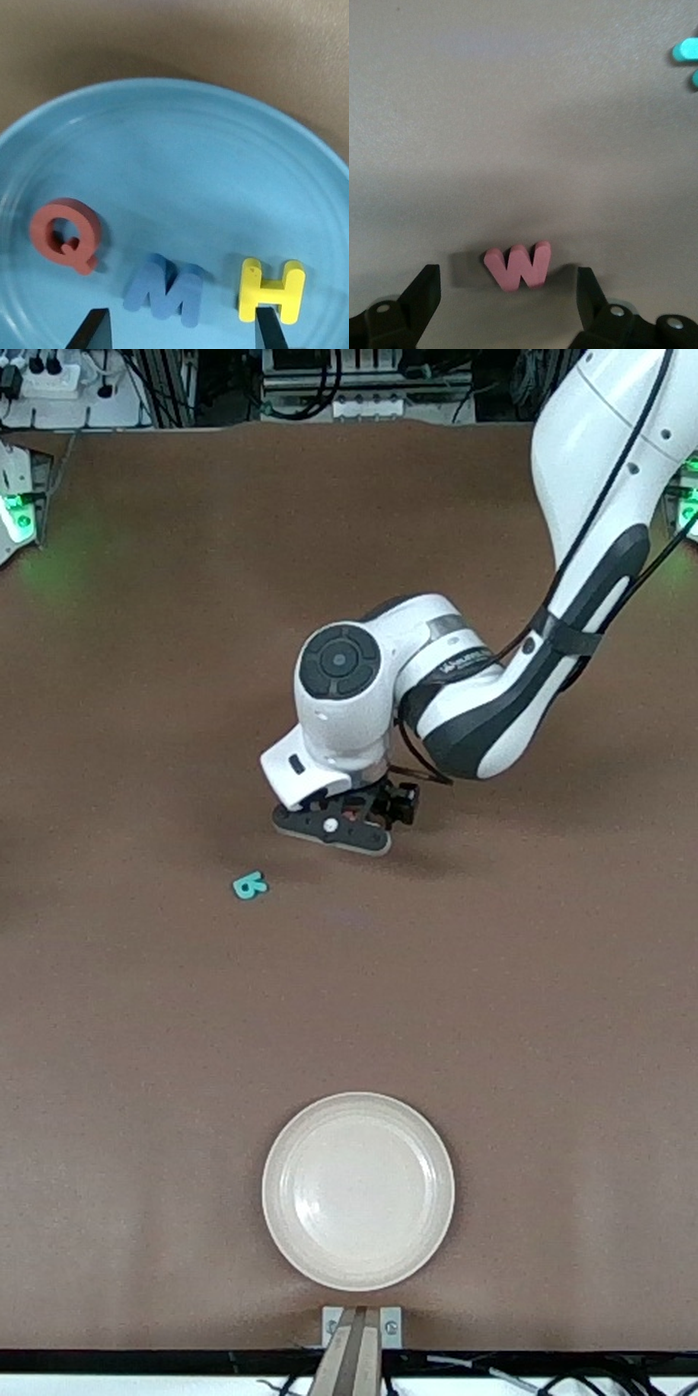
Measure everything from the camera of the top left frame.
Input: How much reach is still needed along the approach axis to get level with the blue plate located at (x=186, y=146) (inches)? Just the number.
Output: 0.7
